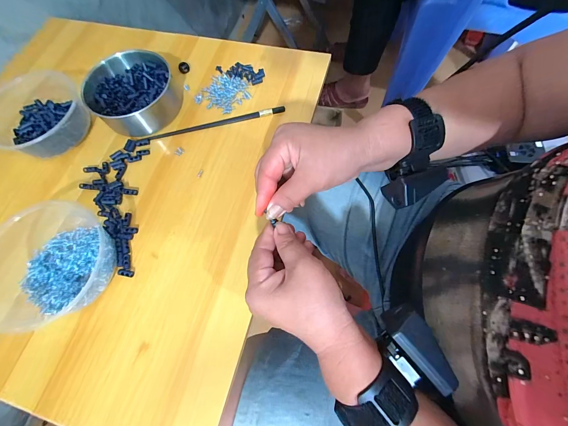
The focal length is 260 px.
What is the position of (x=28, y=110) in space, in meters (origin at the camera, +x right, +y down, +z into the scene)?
(-0.391, -0.156, 0.400)

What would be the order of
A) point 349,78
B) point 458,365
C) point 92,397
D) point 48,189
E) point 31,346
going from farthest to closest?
point 349,78, point 48,189, point 31,346, point 92,397, point 458,365

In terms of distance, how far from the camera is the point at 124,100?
0.405m

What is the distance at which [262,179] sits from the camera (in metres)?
0.244

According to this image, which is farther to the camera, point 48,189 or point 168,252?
point 48,189

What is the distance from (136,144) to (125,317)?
0.242 m

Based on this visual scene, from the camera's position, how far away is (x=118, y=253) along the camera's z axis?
0.330 meters

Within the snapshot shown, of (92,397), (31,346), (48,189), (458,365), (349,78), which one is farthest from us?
(349,78)

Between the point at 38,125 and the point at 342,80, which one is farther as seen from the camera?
the point at 342,80

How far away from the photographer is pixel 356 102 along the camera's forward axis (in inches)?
38.52

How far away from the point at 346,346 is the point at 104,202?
35.5 cm

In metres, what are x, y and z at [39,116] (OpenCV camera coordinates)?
(-0.371, -0.147, 0.397)

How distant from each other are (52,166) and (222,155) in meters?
0.253

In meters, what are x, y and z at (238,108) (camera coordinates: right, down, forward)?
(-0.072, -0.165, 0.413)

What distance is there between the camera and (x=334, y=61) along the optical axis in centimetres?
109.9

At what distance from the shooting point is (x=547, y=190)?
0.619 ft

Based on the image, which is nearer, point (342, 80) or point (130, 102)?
point (130, 102)

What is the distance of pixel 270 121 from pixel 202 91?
0.128 metres

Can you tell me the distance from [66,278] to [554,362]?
450 mm

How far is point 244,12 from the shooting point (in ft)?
3.665

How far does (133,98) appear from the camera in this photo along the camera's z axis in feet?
1.340

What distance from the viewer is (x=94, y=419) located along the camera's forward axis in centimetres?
26.6

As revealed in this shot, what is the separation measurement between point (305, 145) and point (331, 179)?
0.123 ft
